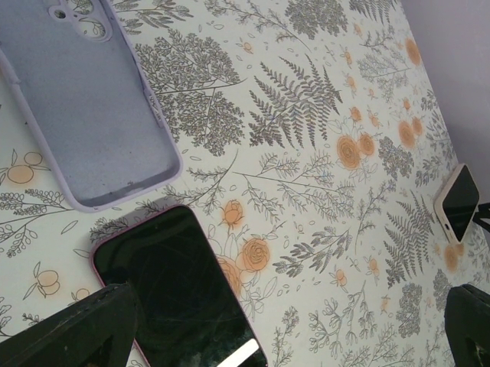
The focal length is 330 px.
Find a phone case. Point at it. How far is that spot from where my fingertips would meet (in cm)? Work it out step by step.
Where the fingertips would meet: at (291, 302), depth: about 9.5 cm
Phone case: at (65, 56), depth: about 21.2 cm
Ahead = object depth - fingertip depth = 21.2 - 9.5 = 11.7 cm
Right of the fingertips: about -14.4 cm
Down from the fingertips: about -11.6 cm
Straight-line distance = sqrt(ahead^2 + right^2 + down^2) = sqrt(11.7^2 + (-14.4)^2 + (-11.6)^2) = 21.9 cm
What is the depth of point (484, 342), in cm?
7.6
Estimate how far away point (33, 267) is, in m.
0.18
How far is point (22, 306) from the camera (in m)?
0.17
